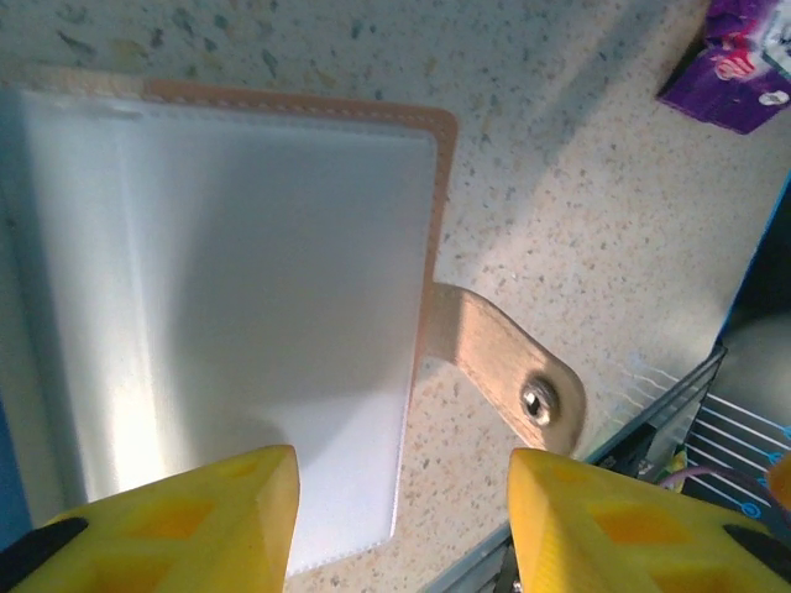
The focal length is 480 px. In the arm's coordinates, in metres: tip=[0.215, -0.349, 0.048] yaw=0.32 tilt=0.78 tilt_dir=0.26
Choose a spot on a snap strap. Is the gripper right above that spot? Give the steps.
Snap strap: pixel (514, 371)
Spot straight below the gripper: (345, 425)
Gap right in the picture ≈ 0.031 m
Gap up in the picture ≈ 0.010 m
Picture right, in the arm's axes = (cos(yaw), sin(yaw)) = (cos(0.32), sin(0.32)) = (0.949, 0.315)
Picture up, in the arm's axes = (-sin(yaw), cos(yaw)) = (-0.315, 0.949)
Move = gap right * picture right + gap up * picture up = 0.031 * (0.949, 0.315) + 0.010 * (-0.315, 0.949) = (0.026, 0.019) m
Goal = tip + move = (0.215, -0.349) + (0.026, 0.019) = (0.241, -0.330) m
Length of the move = sqrt(0.026^2 + 0.019^2) = 0.032 m
Lined up (within 0.02 m)? 0.032 >= 0.02, so no
